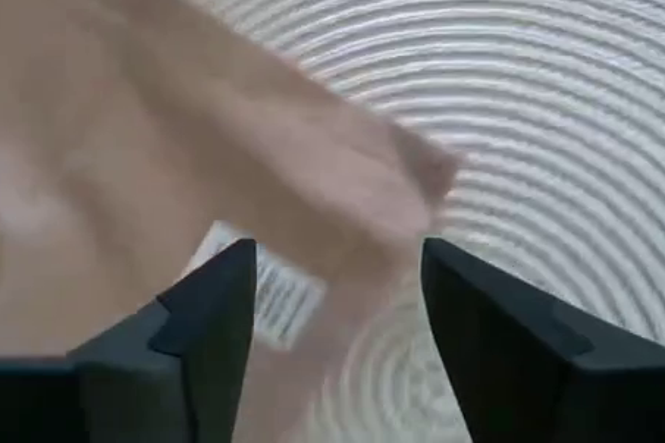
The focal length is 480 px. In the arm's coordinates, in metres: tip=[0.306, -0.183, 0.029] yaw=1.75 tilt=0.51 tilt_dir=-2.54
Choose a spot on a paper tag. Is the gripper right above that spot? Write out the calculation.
Paper tag: pixel (289, 289)
Where the gripper would land: (361, 252)
Offset right in the picture ≈ -0.022 m
Offset up in the picture ≈ -0.011 m
Picture right, in the arm's axes = (cos(yaw), sin(yaw)) = (cos(1.75), sin(1.75)) = (-0.178, 0.984)
Picture up, in the arm's axes = (-sin(yaw), cos(yaw)) = (-0.984, -0.178)
Move = offset right × picture right + offset up × picture up = -0.022 × (-0.178, 0.984) + (-0.011) × (-0.984, -0.178) = (0.015, -0.020) m
Goal = tip + move = (0.306, -0.183) + (0.015, -0.020) = (0.321, -0.203) m
Distance to move = √(0.015² + (-0.020)²) = 0.025 m
Lined up (within 0.02 m)? 0.025 ≥ 0.02, so no
